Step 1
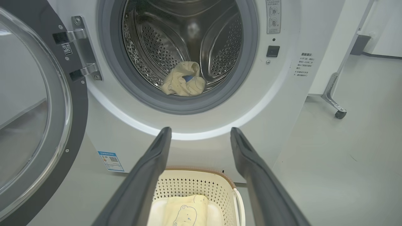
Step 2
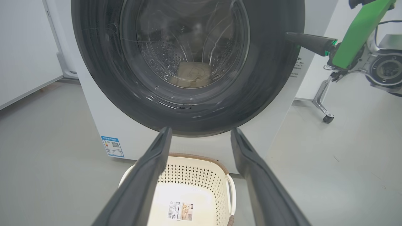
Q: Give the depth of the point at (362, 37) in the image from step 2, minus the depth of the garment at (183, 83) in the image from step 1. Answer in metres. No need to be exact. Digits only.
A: -0.28
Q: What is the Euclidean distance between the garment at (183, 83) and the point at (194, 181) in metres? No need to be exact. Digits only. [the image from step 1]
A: 0.30
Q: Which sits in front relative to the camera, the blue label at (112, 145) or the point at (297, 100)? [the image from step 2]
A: blue label at (112, 145)
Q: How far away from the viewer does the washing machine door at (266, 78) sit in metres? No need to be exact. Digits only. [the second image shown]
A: 0.34
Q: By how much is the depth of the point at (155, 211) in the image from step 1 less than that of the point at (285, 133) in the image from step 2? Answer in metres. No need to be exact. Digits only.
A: 0.39
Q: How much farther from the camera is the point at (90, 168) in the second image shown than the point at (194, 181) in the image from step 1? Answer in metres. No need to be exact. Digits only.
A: 0.11
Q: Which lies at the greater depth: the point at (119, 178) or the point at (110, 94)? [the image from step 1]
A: point at (119, 178)
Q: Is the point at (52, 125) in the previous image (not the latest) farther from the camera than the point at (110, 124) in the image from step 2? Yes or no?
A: no
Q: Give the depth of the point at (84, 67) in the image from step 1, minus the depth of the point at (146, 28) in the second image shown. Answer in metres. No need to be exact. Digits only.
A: -0.06
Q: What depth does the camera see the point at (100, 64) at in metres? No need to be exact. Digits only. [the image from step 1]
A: 0.35
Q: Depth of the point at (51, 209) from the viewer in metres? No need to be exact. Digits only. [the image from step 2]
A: 0.45
